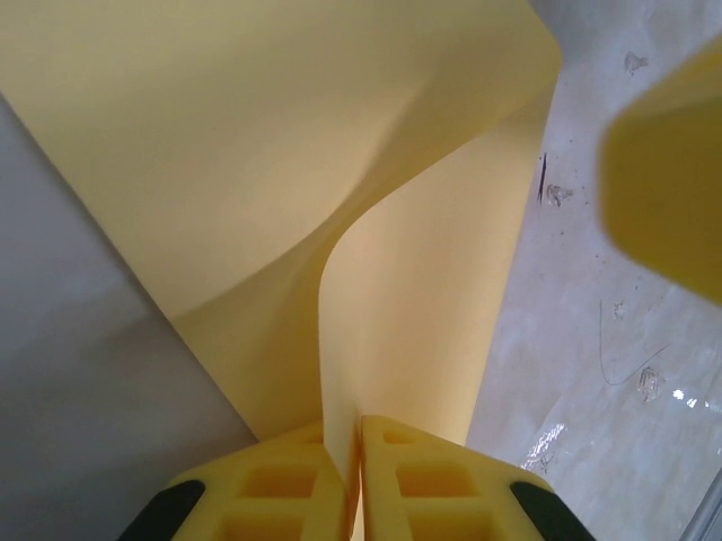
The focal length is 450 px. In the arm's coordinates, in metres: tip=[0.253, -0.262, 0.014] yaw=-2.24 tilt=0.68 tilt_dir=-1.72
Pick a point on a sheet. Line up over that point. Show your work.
Sheet: pixel (282, 147)
Spot straight below the gripper: (354, 434)
Error right in the image ≈ -0.016 m
Error up in the image ≈ 0.057 m
Image right, in the arm's axes = (cos(yaw), sin(yaw)) = (cos(-2.24), sin(-2.24)) = (-0.620, -0.784)
Image up, in the arm's axes = (-sin(yaw), cos(yaw)) = (0.784, -0.620)
Move = error right × image right + error up × image up = -0.016 × (-0.620, -0.784) + 0.057 × (0.784, -0.620) = (0.055, -0.023) m
Goal = tip + move = (0.253, -0.262) + (0.055, -0.023) = (0.308, -0.285) m
Length of the move = √(0.055² + (-0.023)²) = 0.060 m
Lined up already (within 0.02 m)? 0.060 ≥ 0.02, so no
